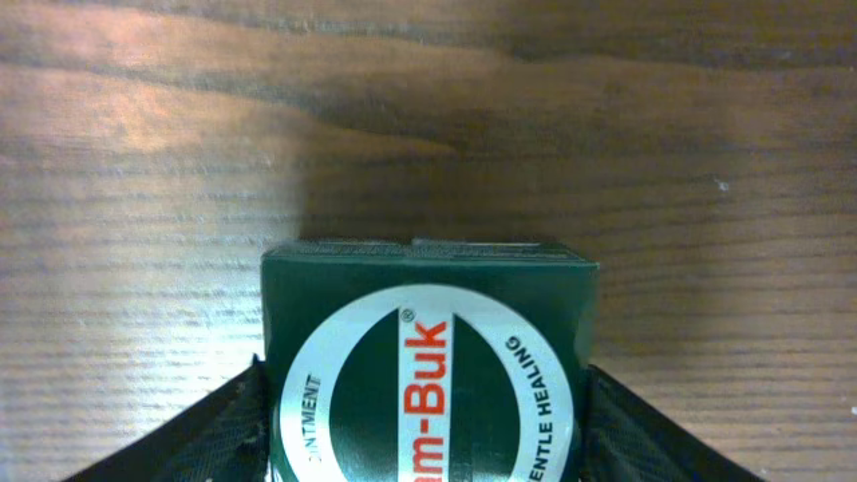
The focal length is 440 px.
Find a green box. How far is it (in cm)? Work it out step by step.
Pixel: (430, 332)
Opposite edges: (268, 361), (587, 361)
Size in the image = 587 − 268 = 319 px
Real size ≈ 5.8 cm
Distance = focal length × real size ÷ size in the image = 440 × 5.8 ÷ 319 = 8.0 cm
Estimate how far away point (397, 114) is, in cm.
9.7
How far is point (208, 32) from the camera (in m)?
0.094
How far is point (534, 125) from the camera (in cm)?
9.8
